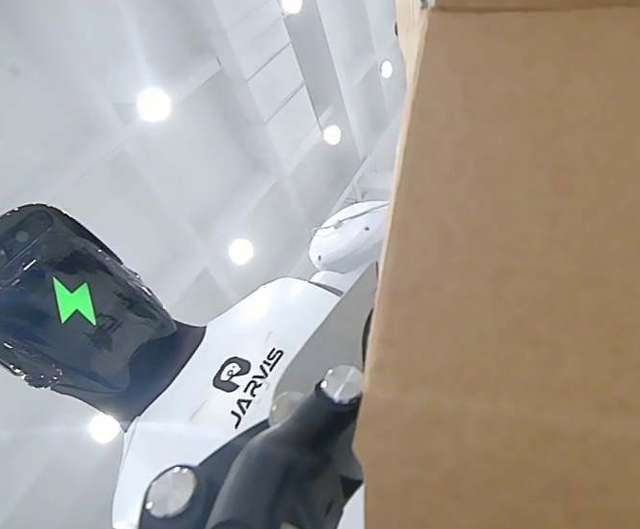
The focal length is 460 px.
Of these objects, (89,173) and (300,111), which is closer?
(89,173)

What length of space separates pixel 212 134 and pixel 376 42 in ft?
7.232

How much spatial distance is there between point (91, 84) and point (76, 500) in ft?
10.107

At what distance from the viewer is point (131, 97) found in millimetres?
3647

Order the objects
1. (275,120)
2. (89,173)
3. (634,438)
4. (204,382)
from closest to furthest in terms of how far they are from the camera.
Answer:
(634,438) → (204,382) → (89,173) → (275,120)

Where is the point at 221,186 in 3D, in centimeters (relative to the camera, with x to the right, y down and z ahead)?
(-86.2, -71.1, 427.4)

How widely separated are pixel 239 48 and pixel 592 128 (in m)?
4.375

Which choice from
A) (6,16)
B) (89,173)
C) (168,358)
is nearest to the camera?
(168,358)

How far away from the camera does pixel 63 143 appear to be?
3402 mm

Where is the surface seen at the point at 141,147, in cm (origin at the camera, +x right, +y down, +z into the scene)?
(-134.5, -90.7, 375.6)

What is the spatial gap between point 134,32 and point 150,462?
3.874 m

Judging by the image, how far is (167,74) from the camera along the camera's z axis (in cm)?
379.1

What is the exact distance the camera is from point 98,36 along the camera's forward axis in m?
3.417

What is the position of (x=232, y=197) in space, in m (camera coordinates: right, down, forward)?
(-0.782, -0.627, 4.374)

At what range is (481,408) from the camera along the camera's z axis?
0.178 feet

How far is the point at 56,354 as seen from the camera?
0.510 m

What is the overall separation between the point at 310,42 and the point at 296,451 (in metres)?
4.908

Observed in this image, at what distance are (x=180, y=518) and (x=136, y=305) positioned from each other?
1.708 feet

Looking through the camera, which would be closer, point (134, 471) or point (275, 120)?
point (134, 471)

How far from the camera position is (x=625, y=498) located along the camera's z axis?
45mm

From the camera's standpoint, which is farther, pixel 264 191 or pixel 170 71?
pixel 264 191

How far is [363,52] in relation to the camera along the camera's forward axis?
4.860 metres

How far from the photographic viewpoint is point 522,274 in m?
0.058
